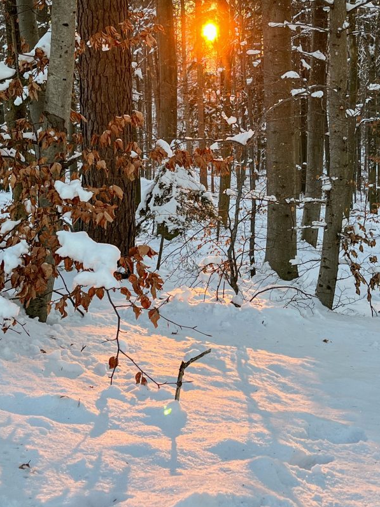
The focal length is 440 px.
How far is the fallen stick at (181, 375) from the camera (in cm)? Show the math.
Edge pixels: (209, 348), (175, 400)
Actual size ≈ 46.1 cm
Size in the image = √((209 - 175)² + (400 - 348)²) = 62 px
Distance from the camera = focal length × actual size / size in the image = 440 × 46.1 / 62 = 327.2 cm
